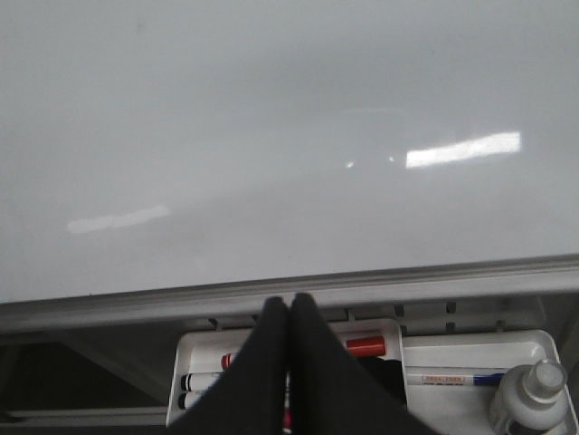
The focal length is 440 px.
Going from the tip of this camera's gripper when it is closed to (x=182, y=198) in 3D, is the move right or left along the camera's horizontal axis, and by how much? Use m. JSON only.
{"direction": "left", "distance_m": 0.064}

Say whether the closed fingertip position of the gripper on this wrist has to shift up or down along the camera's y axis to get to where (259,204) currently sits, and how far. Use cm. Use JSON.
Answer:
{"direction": "up", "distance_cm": 3.4}

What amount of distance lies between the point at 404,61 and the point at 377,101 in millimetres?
22

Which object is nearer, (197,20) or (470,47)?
(470,47)

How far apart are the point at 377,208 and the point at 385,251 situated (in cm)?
2.3

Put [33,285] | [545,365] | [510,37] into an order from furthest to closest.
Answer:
[33,285] > [545,365] > [510,37]

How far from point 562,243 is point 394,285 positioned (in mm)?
83

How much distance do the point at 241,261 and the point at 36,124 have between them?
144mm

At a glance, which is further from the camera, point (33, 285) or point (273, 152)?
point (33, 285)

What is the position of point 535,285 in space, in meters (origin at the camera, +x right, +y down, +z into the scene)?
(0.120, 0.038, 0.221)

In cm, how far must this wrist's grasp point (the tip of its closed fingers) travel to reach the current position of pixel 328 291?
13.1

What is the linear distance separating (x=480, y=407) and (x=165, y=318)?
0.849 feet

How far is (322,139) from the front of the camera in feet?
0.765

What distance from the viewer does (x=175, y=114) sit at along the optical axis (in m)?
0.245

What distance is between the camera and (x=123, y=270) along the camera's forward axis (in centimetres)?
26.8

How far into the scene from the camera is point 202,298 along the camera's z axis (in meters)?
0.263

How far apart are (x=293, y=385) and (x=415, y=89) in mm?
168

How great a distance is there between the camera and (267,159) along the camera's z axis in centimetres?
24.1

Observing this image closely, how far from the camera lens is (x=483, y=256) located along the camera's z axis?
0.744ft

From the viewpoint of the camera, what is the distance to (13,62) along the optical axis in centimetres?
25.6

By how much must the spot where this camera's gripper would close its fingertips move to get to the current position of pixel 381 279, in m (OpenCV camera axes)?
(0.047, 0.007, 0.122)

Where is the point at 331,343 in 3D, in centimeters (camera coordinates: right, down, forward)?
(0.8, 2.6, 8.7)

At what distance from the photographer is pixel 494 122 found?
0.705 feet

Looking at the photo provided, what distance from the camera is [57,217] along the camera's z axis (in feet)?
0.885

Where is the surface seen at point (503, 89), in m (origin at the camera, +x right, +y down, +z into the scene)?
(0.100, -0.056, 0.212)

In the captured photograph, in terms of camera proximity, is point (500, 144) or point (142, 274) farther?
point (142, 274)

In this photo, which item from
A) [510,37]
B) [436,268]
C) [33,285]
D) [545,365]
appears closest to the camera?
[510,37]
